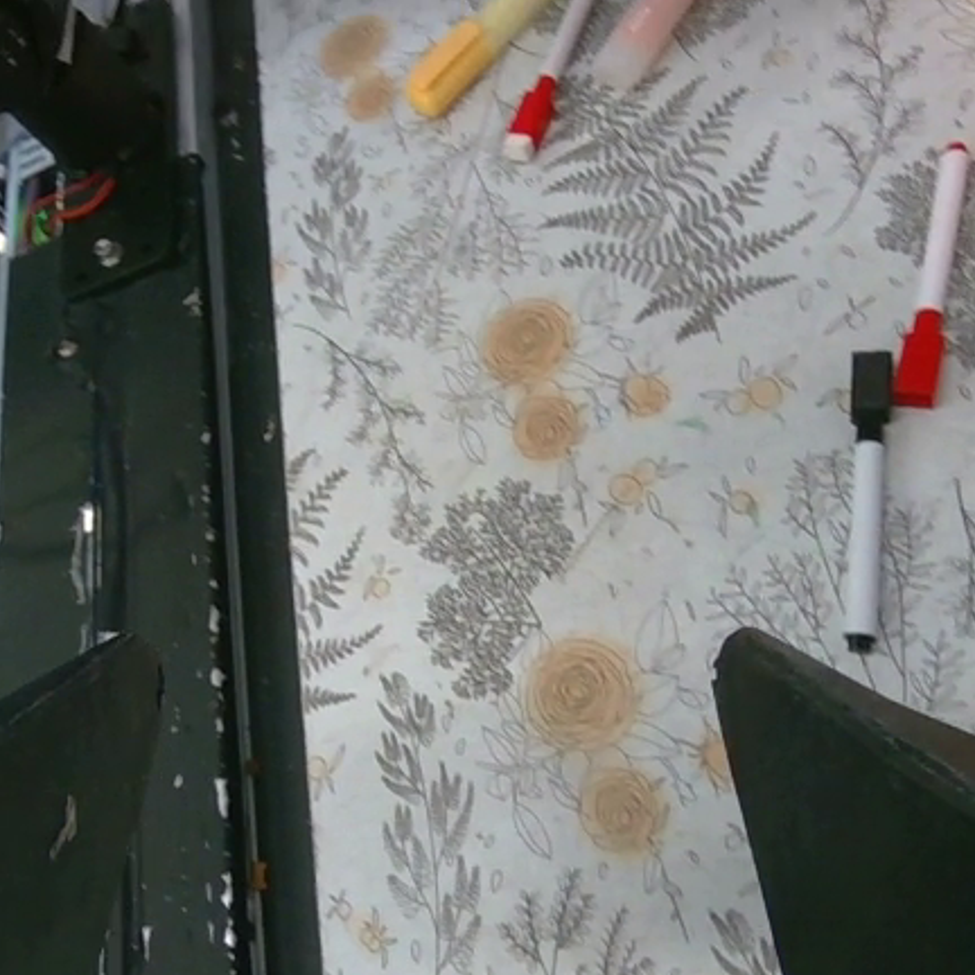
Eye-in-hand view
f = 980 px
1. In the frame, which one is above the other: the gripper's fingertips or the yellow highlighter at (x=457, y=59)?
the yellow highlighter at (x=457, y=59)
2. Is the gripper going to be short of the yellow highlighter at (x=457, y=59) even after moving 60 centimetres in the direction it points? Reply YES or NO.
NO
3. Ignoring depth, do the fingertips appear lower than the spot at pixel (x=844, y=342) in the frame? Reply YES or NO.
YES
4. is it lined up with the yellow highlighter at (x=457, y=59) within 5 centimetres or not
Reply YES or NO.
NO
